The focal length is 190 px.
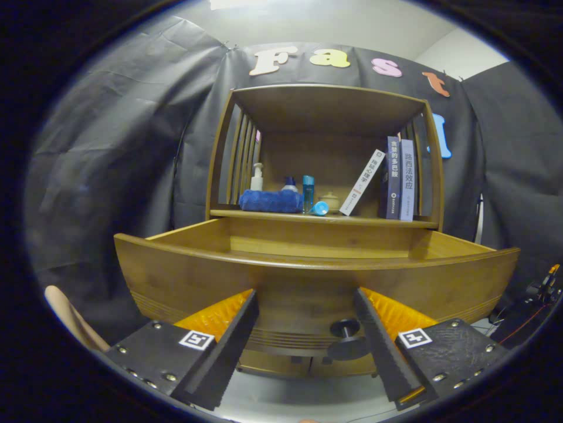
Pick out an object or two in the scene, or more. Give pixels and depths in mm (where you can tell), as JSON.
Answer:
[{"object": "blue folded cloth", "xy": [271, 201], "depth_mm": 492}, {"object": "teal bottle", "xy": [308, 192], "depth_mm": 645}, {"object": "small jar", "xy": [331, 202]}, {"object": "wooden drawer", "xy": [193, 276], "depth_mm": 149}, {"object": "pump bottle", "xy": [257, 175], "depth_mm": 671}]

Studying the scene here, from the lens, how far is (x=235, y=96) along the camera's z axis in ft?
1.491

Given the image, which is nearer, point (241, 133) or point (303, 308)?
point (303, 308)

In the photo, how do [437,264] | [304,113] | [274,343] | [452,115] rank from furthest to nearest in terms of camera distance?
[452,115]
[304,113]
[274,343]
[437,264]

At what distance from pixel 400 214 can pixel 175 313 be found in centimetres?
52.3

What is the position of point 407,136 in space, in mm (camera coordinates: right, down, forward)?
(402, -295, 484)

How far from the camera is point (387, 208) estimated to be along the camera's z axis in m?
0.461

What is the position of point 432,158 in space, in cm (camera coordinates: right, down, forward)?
(36.9, -16.0, 35.3)

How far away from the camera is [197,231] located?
322 mm

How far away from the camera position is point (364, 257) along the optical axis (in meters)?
0.442

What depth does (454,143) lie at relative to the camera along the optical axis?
0.643 metres

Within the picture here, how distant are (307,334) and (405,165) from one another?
1.617ft

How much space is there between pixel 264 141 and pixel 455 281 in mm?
799

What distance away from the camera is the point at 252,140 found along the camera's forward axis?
2.152ft

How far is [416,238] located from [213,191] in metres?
0.523

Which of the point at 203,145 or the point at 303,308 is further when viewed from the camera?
the point at 203,145

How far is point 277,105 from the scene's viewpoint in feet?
1.688

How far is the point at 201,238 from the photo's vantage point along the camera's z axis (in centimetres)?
33.7
